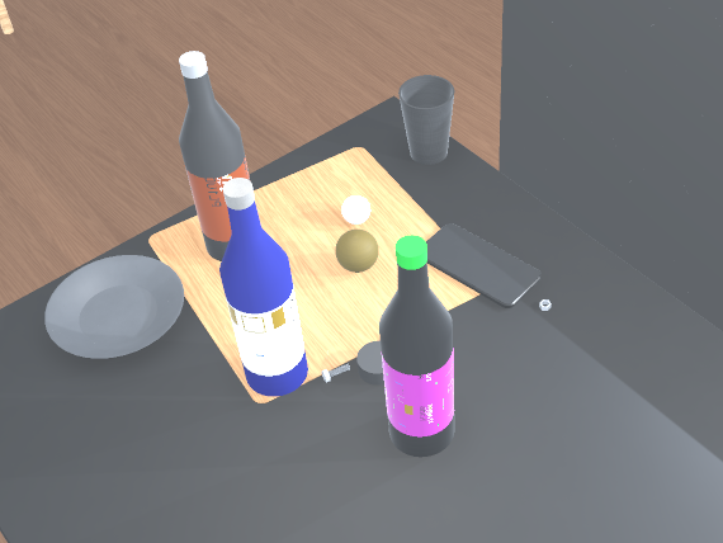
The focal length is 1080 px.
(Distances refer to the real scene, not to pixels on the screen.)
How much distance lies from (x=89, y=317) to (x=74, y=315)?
0.065ft

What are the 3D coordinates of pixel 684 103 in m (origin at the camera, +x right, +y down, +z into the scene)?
(0.457, -0.238, 1.516)

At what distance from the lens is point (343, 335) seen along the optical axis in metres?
1.352

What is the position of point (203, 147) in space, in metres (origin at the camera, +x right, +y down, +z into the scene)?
(-0.190, -0.149, 1.316)

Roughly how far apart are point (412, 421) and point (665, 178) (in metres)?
0.682

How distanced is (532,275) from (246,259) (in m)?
0.417

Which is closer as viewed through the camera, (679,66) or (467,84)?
(679,66)

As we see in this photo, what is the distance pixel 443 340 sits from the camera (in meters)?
1.092

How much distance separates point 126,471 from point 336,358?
0.280 m

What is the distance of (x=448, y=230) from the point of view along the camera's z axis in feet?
4.773

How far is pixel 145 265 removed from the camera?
4.725ft

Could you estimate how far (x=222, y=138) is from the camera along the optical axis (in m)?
1.318

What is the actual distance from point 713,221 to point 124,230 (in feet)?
4.375

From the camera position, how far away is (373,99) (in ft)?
8.776

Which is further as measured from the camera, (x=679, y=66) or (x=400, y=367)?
(x=679, y=66)

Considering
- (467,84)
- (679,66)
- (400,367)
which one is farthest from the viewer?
(467,84)

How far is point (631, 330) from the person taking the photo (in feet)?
4.342

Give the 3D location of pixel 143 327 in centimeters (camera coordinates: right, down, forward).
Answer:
(-27.5, 7.2, 138.2)

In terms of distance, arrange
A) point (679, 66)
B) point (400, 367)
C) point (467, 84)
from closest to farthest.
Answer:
point (400, 367) → point (679, 66) → point (467, 84)

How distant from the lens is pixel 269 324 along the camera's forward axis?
1.201 metres

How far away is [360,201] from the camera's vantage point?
1.463 m

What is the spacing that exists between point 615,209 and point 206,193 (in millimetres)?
733
